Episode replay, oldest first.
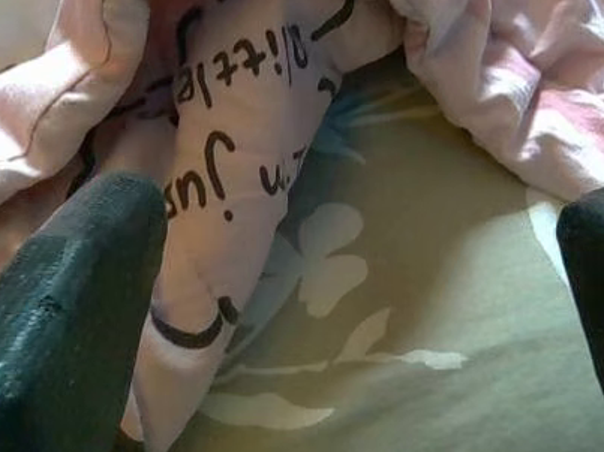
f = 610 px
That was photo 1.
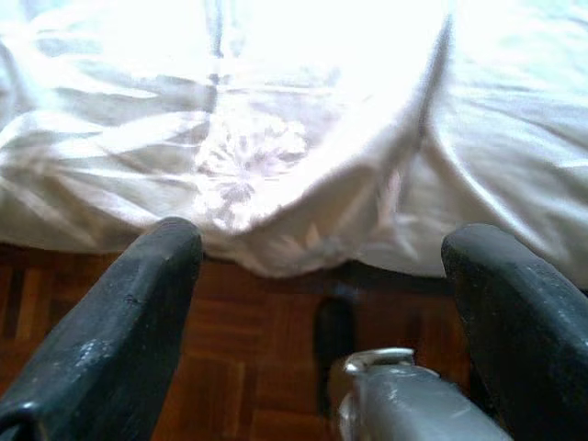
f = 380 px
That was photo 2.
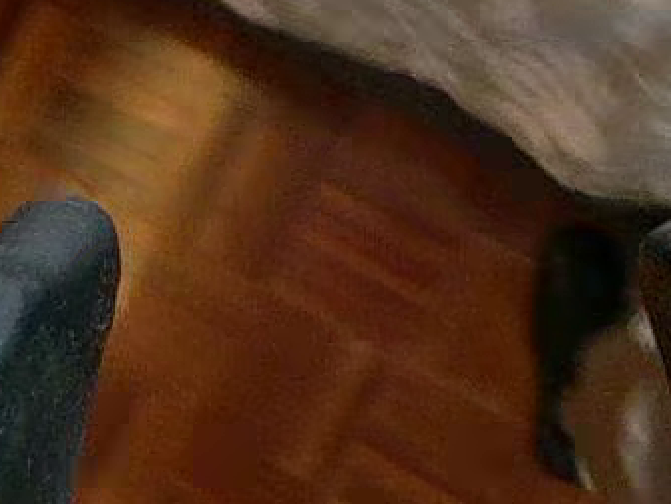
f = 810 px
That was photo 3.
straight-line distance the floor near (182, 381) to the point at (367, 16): 0.454 m
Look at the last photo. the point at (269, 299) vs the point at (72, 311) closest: the point at (72, 311)
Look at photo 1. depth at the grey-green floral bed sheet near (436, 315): 0.203 m
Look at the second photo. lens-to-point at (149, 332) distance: 0.066 m
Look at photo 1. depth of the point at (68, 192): 0.186 m
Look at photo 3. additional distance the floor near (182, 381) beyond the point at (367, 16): 0.367 m
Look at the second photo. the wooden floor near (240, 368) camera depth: 0.679 m
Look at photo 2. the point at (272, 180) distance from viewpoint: 0.249 m
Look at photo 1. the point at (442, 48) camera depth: 0.188 m
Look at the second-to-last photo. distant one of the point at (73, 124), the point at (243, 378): the point at (243, 378)
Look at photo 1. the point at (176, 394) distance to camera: 0.180 m
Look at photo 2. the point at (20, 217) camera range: 0.270 m
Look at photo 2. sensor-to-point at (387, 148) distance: 0.244 m
